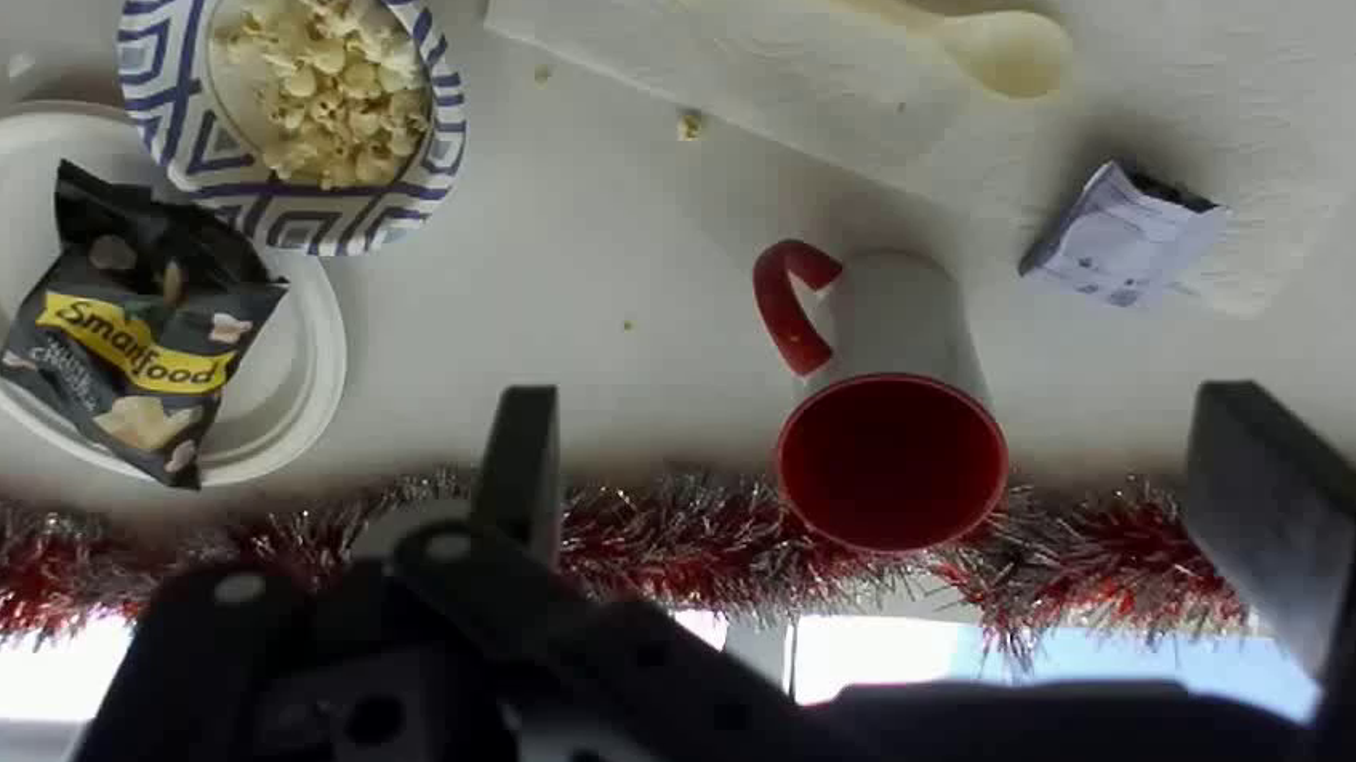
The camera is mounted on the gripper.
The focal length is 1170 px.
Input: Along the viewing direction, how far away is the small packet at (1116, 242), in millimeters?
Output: 495mm
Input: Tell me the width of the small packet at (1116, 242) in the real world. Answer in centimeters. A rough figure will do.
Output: 6cm
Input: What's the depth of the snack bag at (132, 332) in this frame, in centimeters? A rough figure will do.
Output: 56cm
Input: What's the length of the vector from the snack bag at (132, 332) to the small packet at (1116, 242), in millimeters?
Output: 449mm
